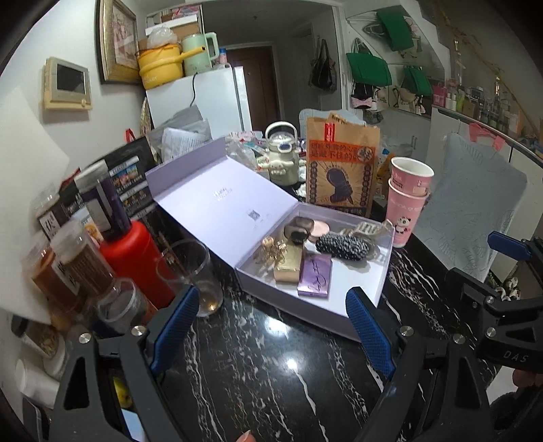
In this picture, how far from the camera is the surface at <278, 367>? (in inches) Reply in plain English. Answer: Measured from the camera, the surface at <278, 367> is 10 inches away.
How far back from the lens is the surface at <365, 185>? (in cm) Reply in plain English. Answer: From the lens, the surface at <365, 185> is about 40 centimeters away.
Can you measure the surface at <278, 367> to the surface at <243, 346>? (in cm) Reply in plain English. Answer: Between the surface at <278, 367> and the surface at <243, 346>, the distance is 6 centimeters.
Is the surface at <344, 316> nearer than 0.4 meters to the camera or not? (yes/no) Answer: yes
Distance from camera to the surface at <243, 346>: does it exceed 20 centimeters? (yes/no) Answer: yes
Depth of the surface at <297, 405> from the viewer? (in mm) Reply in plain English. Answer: The z-distance from the camera to the surface at <297, 405> is 198 millimeters.
